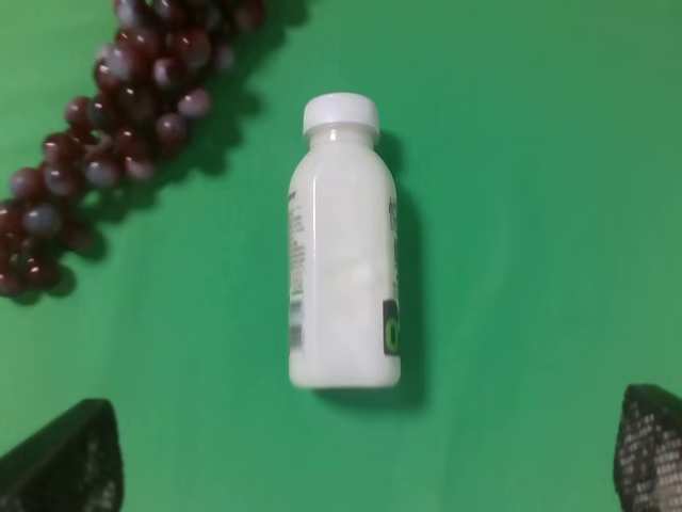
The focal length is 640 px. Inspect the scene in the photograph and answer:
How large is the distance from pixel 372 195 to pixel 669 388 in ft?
0.635

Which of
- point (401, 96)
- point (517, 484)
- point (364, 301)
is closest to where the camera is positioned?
point (364, 301)

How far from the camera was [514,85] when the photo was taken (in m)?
0.379

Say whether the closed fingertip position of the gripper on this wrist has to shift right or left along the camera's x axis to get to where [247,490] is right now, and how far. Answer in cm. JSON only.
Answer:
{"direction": "left", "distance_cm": 5.2}

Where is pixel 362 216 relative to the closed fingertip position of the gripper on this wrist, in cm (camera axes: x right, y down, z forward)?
(0.7, -5.2, 19.3)

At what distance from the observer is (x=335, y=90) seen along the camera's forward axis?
0.377 m

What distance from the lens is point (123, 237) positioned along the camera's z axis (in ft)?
1.186

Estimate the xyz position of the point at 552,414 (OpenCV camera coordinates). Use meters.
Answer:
(0.115, 0.082, 0.347)

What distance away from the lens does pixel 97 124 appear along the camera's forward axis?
340 millimetres

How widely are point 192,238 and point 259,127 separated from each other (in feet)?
0.246

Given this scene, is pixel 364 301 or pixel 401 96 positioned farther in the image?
pixel 401 96

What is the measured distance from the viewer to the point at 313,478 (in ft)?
1.114

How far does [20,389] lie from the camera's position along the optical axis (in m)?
0.347

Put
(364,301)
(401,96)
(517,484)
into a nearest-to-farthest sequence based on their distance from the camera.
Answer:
(364,301) < (517,484) < (401,96)

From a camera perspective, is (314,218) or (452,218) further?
(452,218)

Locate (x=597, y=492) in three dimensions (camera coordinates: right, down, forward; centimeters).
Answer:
(13.5, 12.1, 34.0)

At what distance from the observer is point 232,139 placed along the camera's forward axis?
371 mm

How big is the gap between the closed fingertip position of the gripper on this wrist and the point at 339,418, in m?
0.232

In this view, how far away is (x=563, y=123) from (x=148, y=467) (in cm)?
29.9

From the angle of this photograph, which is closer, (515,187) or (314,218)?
(314,218)

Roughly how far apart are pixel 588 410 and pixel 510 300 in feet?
0.231

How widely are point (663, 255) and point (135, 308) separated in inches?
11.59

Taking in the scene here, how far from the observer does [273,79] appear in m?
0.377

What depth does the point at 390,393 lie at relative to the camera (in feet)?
1.140

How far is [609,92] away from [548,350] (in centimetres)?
15.6

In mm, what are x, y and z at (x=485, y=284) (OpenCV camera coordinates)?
(82, 13, 358)

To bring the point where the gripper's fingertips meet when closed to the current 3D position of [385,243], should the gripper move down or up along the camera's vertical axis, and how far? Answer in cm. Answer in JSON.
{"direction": "up", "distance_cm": 3.9}
